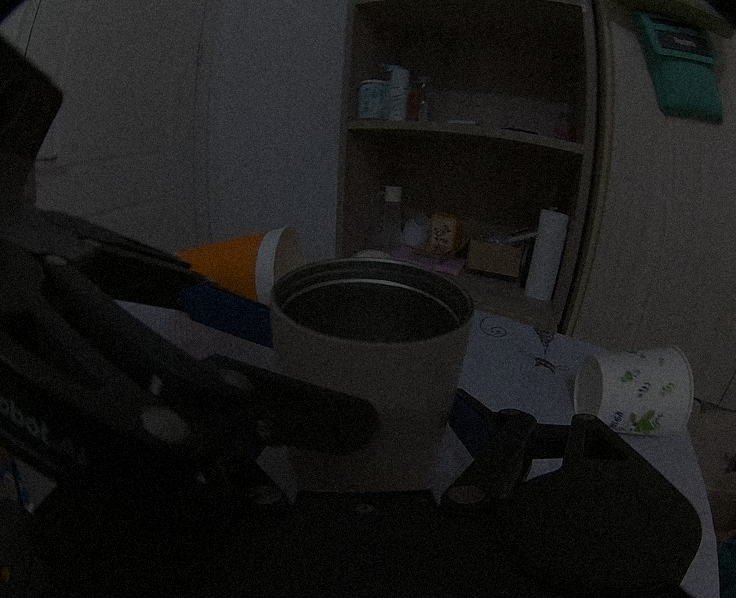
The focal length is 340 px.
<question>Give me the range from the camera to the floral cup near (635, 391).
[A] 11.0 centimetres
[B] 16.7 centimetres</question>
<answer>[B]</answer>
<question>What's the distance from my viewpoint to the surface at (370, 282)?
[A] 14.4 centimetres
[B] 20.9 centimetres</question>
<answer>[A]</answer>
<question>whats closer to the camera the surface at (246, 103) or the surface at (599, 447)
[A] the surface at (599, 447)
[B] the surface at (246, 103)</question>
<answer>[A]</answer>
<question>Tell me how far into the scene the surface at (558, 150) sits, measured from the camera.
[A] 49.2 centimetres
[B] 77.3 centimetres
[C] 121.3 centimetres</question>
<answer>[A]</answer>
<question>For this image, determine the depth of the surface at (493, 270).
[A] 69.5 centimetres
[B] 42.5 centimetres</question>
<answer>[A]</answer>
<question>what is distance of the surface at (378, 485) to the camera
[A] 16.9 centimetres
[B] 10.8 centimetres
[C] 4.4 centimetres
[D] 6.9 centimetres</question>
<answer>[B]</answer>
